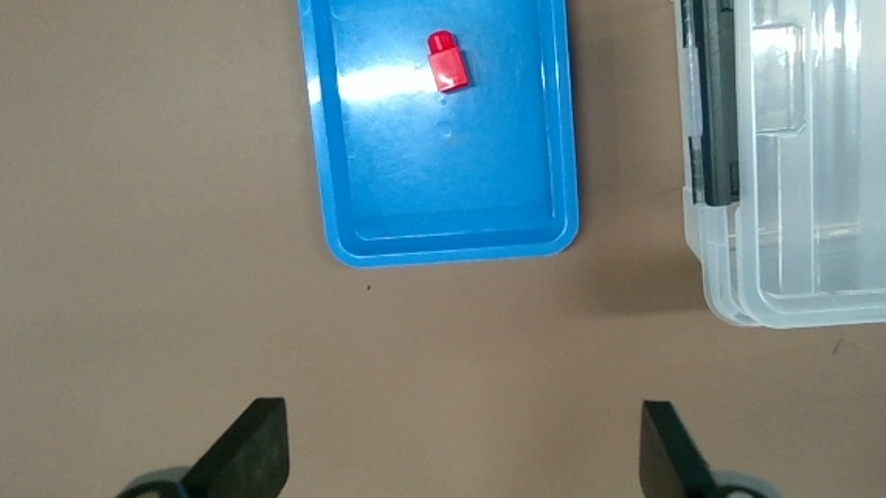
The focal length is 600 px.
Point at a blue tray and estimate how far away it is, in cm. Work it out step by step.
Pixel: (432, 176)
Edges: (310, 104), (570, 84)
Apparent size = √((570 − 310)² + (104 − 84)²) = 261 px
Physical size ≈ 26.5 cm
Distance = focal length × physical size ÷ apparent size = 600 × 26.5 ÷ 261 = 60.9 cm
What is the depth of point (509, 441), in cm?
68.6
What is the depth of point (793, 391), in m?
0.669
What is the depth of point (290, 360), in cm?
67.9
